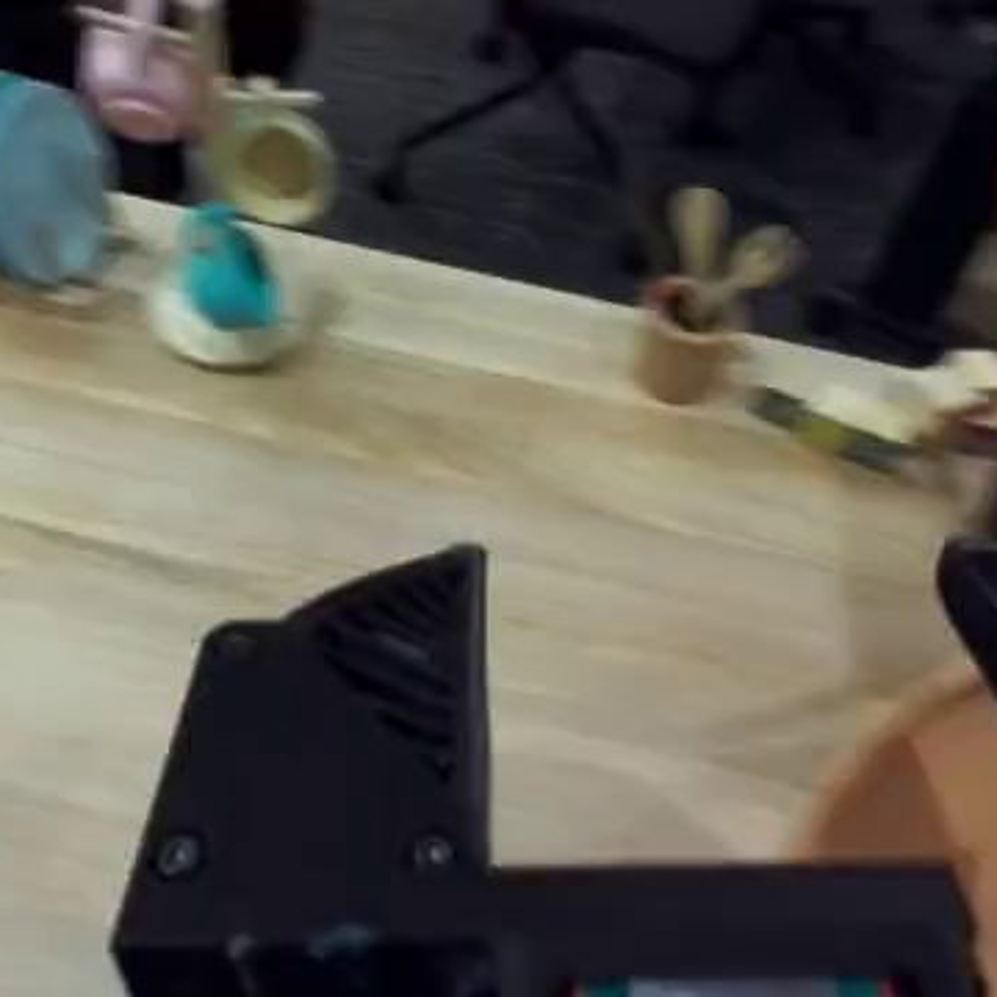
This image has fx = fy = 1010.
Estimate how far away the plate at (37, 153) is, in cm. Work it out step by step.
True size: about 11.6 cm
Edges: (37, 84), (37, 283)
Size in pixels = 283 - 84 = 199 px
Depth = focal length * true size / size in pixels = 1010 * 11.6 / 199 = 58.9 cm
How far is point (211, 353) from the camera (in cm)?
63.3
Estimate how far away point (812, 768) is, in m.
0.521
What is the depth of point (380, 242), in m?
2.007
